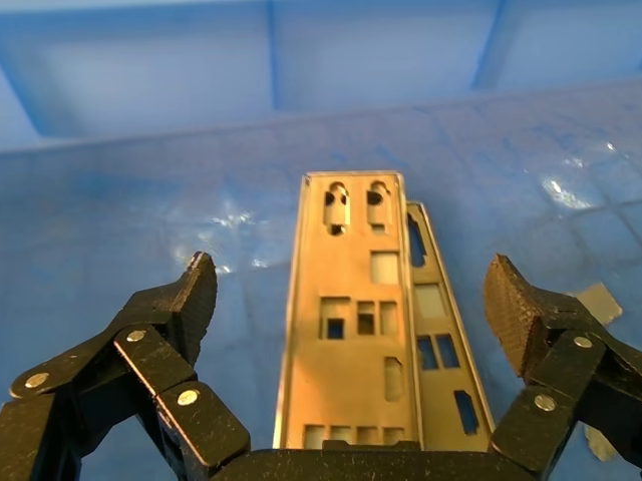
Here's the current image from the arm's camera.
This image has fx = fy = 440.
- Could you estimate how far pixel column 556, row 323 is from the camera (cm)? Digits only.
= 11.4
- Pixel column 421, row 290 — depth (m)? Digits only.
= 0.185
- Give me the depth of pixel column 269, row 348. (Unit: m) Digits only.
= 0.171
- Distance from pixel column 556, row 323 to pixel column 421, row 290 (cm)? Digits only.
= 7.4
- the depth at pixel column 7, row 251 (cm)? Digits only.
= 19.6
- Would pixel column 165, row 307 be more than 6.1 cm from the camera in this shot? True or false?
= true
